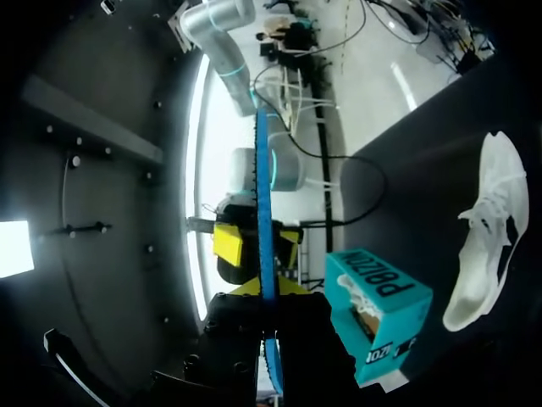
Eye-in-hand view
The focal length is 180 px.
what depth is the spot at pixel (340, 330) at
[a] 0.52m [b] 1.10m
a
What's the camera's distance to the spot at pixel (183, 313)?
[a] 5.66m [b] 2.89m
b
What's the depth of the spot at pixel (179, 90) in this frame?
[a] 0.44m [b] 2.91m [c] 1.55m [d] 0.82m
b
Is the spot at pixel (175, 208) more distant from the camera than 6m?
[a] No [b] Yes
a
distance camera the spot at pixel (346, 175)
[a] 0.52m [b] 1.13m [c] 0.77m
c
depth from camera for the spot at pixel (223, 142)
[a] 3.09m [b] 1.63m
a
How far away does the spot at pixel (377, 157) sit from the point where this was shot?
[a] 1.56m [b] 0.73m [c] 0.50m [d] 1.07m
c
